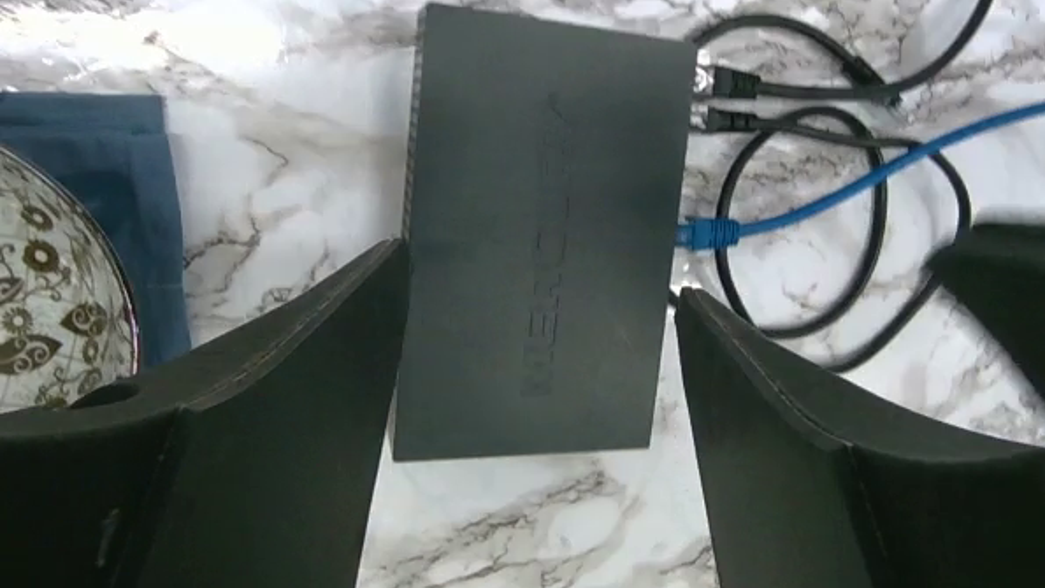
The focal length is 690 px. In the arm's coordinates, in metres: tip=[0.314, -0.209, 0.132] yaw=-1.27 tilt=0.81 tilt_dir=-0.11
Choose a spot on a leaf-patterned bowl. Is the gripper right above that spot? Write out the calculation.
Leaf-patterned bowl: pixel (67, 320)
Going straight down, the gripper lands at: (443, 239)
Error right in the image ≈ -0.111 m
Error up in the image ≈ -0.017 m
Image right, in the arm's axes = (cos(yaw), sin(yaw)) = (cos(-1.27), sin(-1.27)) = (0.296, -0.955)
Image up, in the arm's axes = (-sin(yaw), cos(yaw)) = (0.955, 0.296)
Move = error right * image right + error up * image up = -0.111 * (0.296, -0.955) + (-0.017) * (0.955, 0.296) = (-0.049, 0.101) m
Target = tip + move = (0.314, -0.209) + (-0.049, 0.101) = (0.265, -0.108) m
Distance to move = sqrt((-0.049)^2 + 0.101^2) = 0.112 m
Lined up (within 0.02 m)? 0.112 >= 0.02, so no
